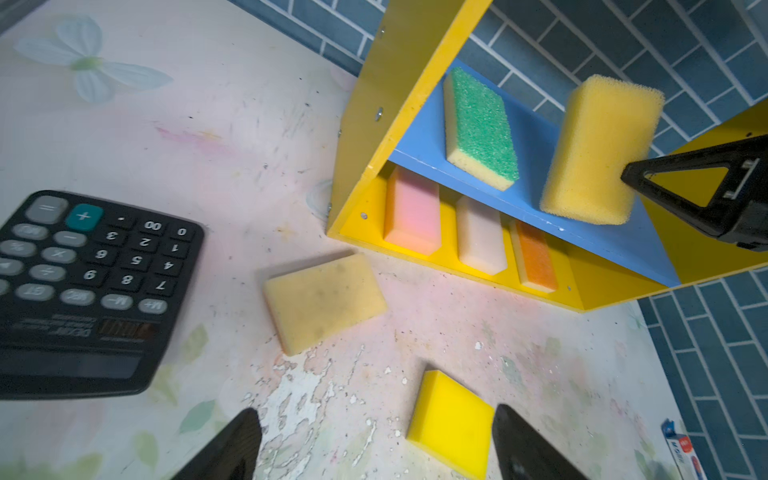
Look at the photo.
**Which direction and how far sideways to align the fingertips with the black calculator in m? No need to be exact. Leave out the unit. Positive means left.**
+0.21

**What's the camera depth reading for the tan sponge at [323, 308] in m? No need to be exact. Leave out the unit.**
0.27

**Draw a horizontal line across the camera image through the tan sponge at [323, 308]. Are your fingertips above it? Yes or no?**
no

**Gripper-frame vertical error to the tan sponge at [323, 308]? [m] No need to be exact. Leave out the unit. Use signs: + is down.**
+0.07

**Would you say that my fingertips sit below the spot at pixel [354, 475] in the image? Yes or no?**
no

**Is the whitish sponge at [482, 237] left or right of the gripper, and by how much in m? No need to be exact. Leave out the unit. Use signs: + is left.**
-0.16

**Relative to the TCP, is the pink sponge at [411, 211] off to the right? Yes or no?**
yes

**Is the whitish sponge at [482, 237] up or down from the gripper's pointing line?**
down

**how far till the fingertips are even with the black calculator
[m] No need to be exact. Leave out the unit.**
0.11

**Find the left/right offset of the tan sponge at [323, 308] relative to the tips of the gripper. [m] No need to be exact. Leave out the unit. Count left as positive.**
+0.05

